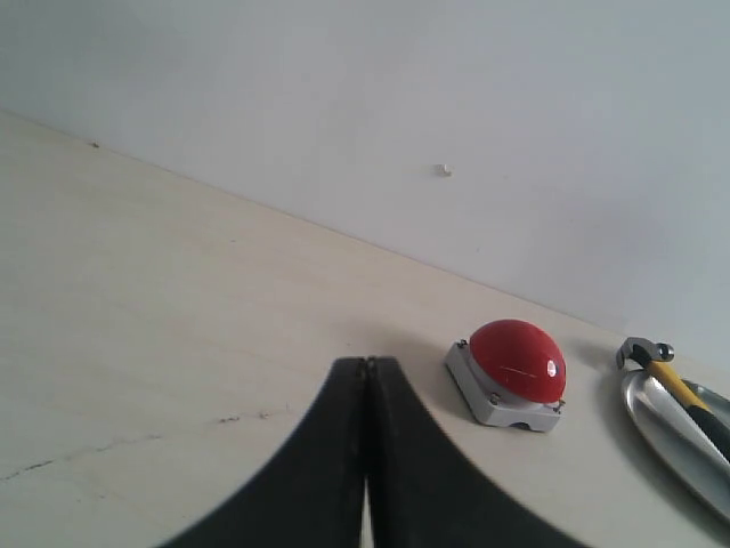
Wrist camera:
Input: Depth check: which is nearer the camera, pixel column 564, row 309 or the red button @ column 519, row 360? Answer in a sentence.
Output: Between pixel column 564, row 309 and the red button @ column 519, row 360, the lens is nearest to the red button @ column 519, row 360.
Input: Estimate, in the real 3D scene, the distance from pixel column 467, row 129 to the red button @ column 519, row 360. Answer in a sentence.
Output: As the crow flies, pixel column 467, row 129 to the red button @ column 519, row 360 is 273 millimeters.
Input: distance camera pixel column 215, row 289
Answer in a sentence.
Output: Along the camera's viewing axis, pixel column 215, row 289 is 494 millimeters out.
Input: What is the depth value of pixel column 45, row 385? Answer in a sentence.
Output: From the lens, pixel column 45, row 385 is about 344 millimeters away.
Input: Of pixel column 106, row 389 and pixel column 572, row 254, which one is farther from the camera? Answer in a sentence.
Output: Given pixel column 572, row 254 and pixel column 106, row 389, the farther one from the lens is pixel column 572, row 254.
Input: what's the real distance pixel column 508, row 176 to pixel column 106, row 389
Answer in a sentence.
Output: Measured in 3D, the distance from pixel column 508, row 176 to pixel column 106, row 389 is 474 millimeters.
